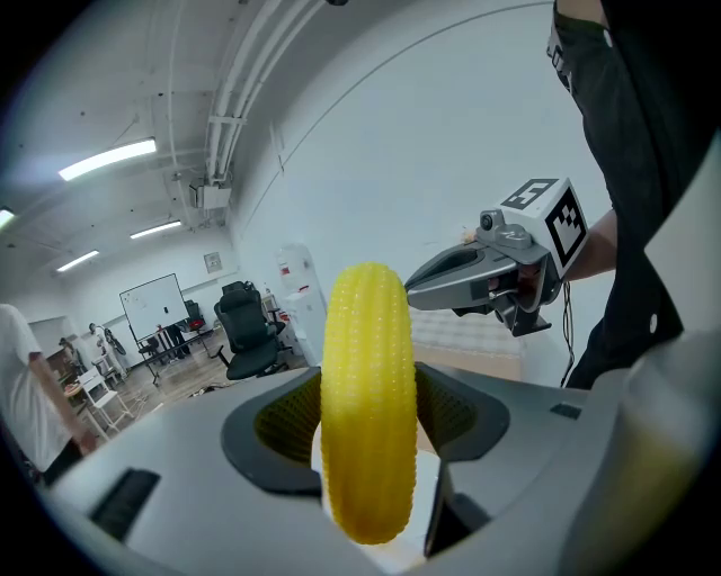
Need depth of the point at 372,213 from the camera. ~96.4 centimetres
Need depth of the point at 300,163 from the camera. ~123.8 centimetres
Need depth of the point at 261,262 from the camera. ~268.3 centimetres
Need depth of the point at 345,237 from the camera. ~117.7 centimetres
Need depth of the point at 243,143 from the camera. ~186.4 centimetres
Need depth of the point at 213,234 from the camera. ~391.3 centimetres
